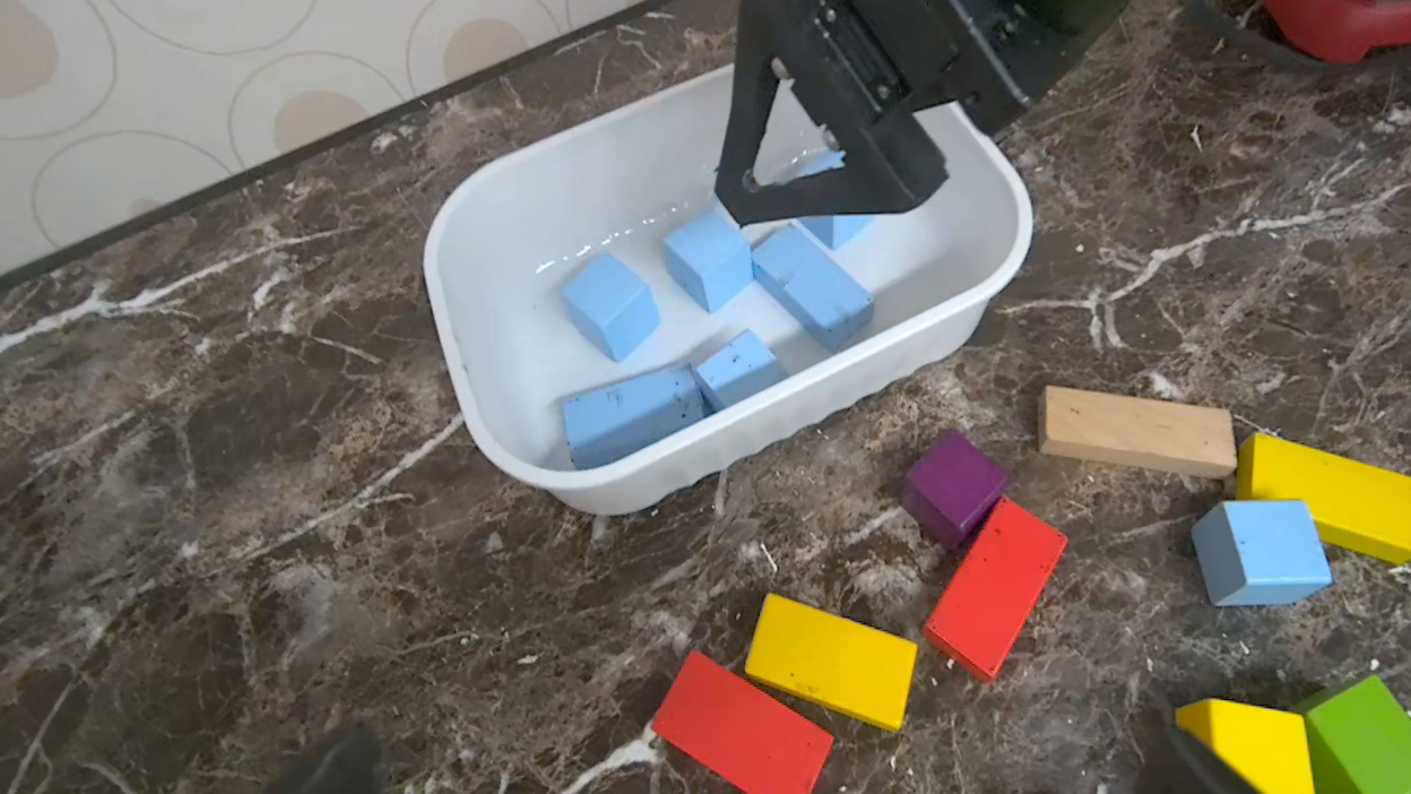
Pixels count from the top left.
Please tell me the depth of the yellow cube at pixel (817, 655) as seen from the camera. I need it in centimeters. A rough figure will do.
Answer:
28
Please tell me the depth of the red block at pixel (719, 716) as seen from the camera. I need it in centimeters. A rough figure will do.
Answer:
27
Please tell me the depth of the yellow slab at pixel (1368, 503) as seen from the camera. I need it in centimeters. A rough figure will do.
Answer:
30
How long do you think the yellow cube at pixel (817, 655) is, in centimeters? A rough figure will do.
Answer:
6
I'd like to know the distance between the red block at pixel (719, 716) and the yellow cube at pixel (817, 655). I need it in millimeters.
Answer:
41
